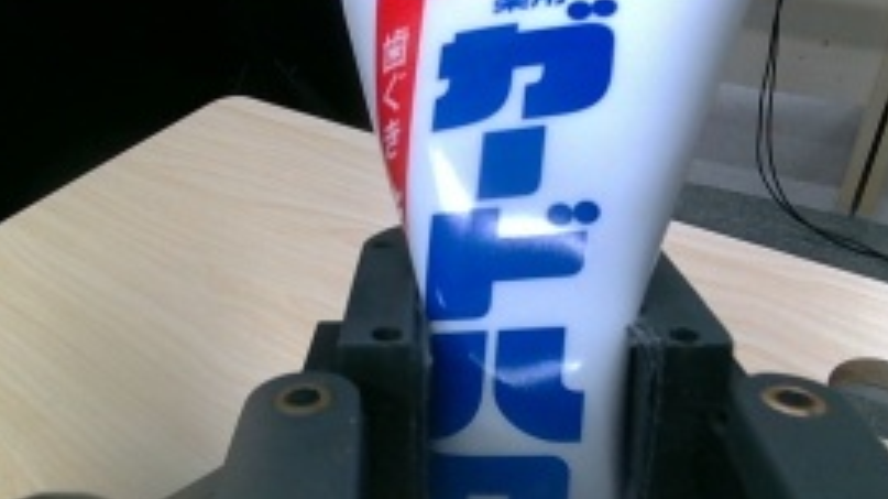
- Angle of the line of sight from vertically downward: 51 deg
